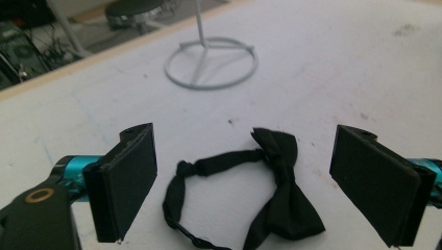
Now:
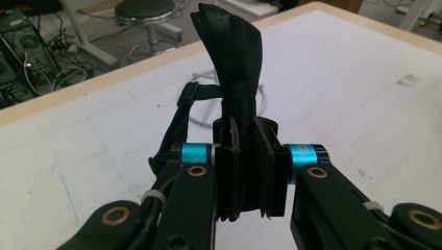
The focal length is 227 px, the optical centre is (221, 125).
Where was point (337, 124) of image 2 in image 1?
[334, 75]
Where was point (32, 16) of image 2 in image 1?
[27, 28]
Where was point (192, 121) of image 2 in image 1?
[180, 85]
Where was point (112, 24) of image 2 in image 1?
[105, 29]
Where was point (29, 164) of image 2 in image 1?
[11, 138]
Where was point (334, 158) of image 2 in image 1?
[333, 106]
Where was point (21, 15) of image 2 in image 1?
[13, 26]
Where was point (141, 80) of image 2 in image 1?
[127, 55]
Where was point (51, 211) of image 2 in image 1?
[33, 180]
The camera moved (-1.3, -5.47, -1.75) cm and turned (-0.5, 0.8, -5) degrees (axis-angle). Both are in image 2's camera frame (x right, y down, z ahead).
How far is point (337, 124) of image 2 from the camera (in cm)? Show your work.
In image 1: (334, 75)
Lens distortion: small
With the camera's turn undone = (334, 75) rotated by (0.5, -0.8, 5) degrees = (334, 83)
Shift in y = 83 - 124 = -41 px
Pixels from centre = 83 - 125 = -42 px
Depth = (focal length × move down - pixels from centre × move ahead) / shift = (227 × (-5.47) - (-42) × (-1.75)) / (-41) = (-1241.69 - 73.5) / (-41) = -1315.19 / (-41) = 32.1 cm
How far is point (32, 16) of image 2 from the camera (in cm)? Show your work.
In image 1: (27, 28)
Lens distortion: small
With the camera's turn undone = (27, 28) rotated by (0.5, -0.8, 5) degrees = (30, 7)
Shift in y = 7 - 16 = -9 px, too small to triangulate
Depth ≈ 207.0 cm
